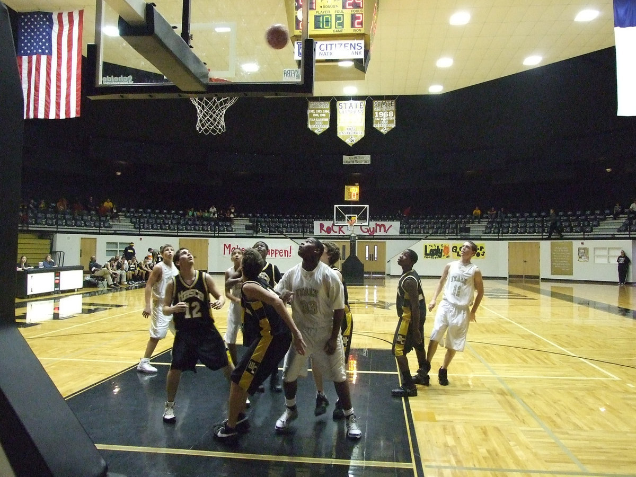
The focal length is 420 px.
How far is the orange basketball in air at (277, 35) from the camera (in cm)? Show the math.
Opposite edges: (277, 23), (277, 49)
Real size ~ 30.4 cm
Apparent size = 49 - 23 = 26 px
Distance from the camera = focal length * real size / apparent size = 420 * 30.4 / 26 = 491.1 cm
